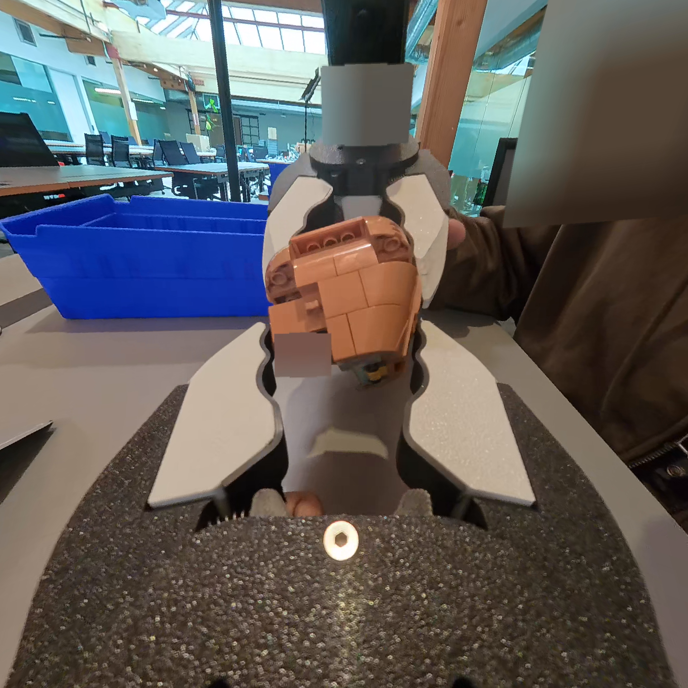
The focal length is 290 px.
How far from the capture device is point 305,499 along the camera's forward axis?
168mm

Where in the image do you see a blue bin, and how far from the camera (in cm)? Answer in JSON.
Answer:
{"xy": [141, 257], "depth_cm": 29.1}

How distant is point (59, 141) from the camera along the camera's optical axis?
4.659m

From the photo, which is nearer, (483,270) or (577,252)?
(577,252)

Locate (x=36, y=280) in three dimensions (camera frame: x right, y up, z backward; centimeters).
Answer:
(-42.2, 8.7, -39.5)

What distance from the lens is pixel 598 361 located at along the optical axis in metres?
0.253

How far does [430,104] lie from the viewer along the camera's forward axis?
4.636ft

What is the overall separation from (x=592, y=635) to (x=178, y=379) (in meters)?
0.282

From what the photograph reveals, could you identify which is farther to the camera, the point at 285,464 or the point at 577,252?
the point at 577,252

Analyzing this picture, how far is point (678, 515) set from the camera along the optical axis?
0.616 feet

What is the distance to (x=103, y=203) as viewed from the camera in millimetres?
409

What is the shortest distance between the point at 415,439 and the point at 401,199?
138 millimetres

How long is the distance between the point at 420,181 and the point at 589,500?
6.64 inches

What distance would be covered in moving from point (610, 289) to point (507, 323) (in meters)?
0.187

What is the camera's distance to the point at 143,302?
0.324 m

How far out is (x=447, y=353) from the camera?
103mm

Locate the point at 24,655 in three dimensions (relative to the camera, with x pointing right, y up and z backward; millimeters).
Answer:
(-46, -45, -41)

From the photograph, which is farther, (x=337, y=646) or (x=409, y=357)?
(x=409, y=357)
